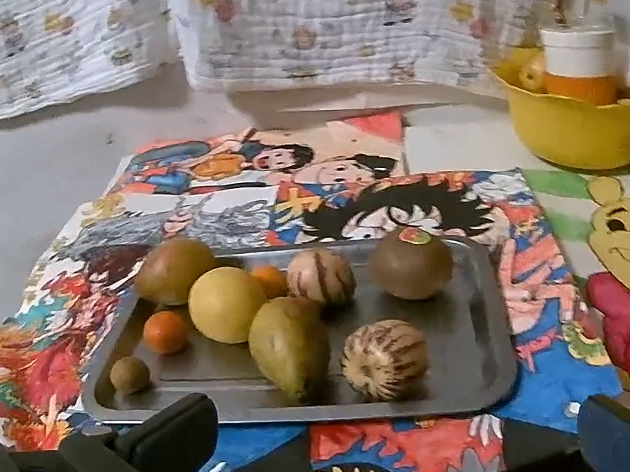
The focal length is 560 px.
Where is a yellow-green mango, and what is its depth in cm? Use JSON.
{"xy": [288, 346], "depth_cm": 34.2}
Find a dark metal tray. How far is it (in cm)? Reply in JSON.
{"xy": [481, 348], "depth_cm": 38.3}
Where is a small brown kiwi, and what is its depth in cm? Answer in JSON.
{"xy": [130, 374], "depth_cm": 36.0}
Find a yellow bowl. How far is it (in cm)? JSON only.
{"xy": [586, 124], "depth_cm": 52.9}
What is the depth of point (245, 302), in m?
0.390
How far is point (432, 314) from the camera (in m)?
0.422
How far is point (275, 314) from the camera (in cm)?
35.4
